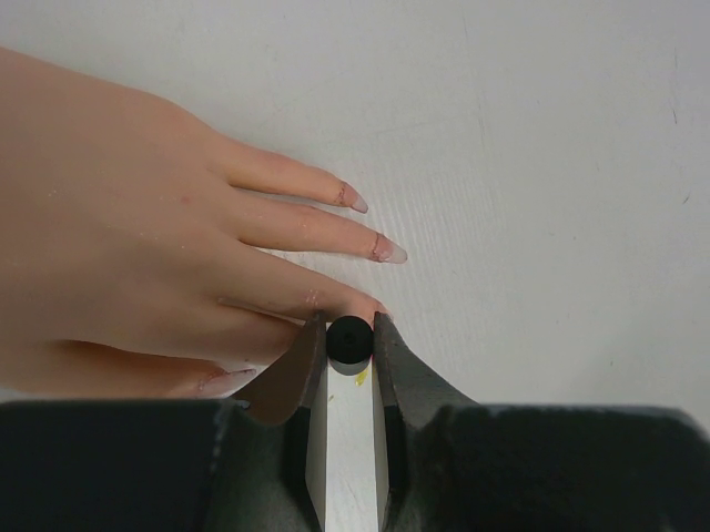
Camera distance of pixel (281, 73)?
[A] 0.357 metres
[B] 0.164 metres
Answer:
B
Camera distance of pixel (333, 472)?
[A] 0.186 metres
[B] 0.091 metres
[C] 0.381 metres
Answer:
A
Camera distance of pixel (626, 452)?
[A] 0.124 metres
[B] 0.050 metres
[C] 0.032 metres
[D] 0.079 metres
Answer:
C
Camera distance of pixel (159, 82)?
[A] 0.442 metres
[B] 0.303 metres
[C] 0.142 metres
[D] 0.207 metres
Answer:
C
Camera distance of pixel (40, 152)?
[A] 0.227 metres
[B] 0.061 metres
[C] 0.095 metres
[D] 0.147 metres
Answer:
C
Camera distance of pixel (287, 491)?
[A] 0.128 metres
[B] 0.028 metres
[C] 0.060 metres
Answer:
C
